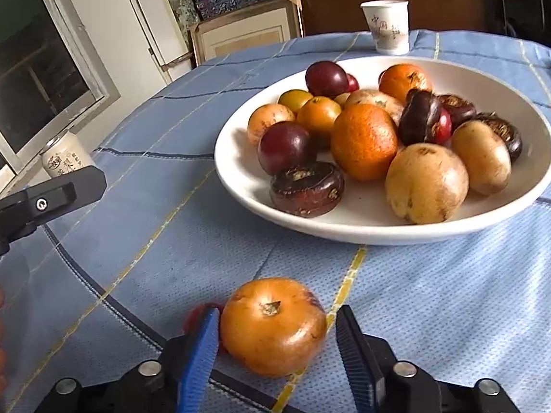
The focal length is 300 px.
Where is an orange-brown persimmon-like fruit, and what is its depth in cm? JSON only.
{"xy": [273, 321], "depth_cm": 11.2}
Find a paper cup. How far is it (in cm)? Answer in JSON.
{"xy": [385, 16], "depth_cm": 31.5}
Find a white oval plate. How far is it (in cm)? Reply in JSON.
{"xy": [235, 168], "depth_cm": 19.8}
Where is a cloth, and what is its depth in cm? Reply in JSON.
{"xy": [157, 249], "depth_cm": 21.4}
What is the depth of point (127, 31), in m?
1.06
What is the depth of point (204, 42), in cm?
128.6
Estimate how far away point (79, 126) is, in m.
1.05
